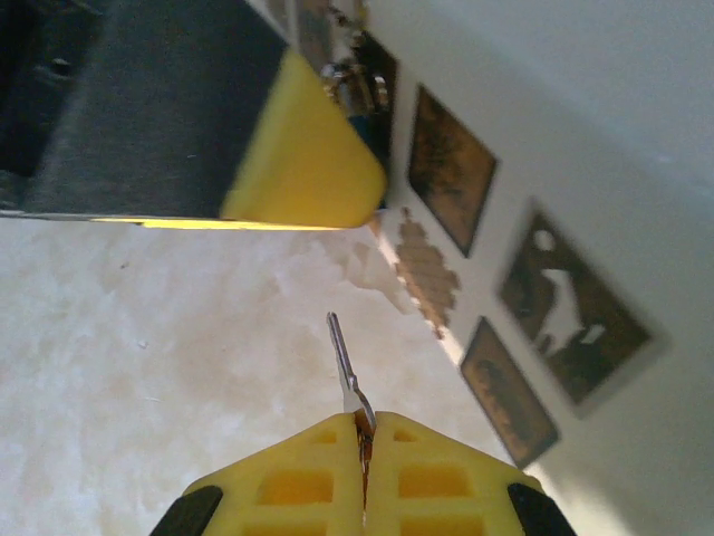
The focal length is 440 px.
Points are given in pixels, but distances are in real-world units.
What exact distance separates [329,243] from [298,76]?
0.456ft

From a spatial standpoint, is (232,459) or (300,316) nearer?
(232,459)

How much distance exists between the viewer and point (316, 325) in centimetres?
20.0

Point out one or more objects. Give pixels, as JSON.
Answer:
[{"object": "key", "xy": [343, 362]}]

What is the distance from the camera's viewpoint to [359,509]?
0.059m

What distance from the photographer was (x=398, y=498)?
6.1 cm

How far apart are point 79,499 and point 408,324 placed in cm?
16.3

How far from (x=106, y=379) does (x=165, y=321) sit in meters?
0.040

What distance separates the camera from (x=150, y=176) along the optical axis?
8.0 cm

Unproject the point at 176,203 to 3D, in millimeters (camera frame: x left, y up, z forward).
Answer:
(34, 13, 82)

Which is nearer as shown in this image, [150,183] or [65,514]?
[150,183]

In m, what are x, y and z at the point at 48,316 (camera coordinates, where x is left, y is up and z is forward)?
(0.178, -0.025, 0.251)

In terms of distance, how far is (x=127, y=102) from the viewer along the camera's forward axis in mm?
78

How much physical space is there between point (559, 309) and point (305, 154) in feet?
0.188

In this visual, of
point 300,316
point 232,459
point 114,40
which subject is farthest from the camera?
point 300,316

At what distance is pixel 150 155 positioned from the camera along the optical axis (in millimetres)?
80

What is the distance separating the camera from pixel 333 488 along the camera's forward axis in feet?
0.211

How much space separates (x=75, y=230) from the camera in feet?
0.927
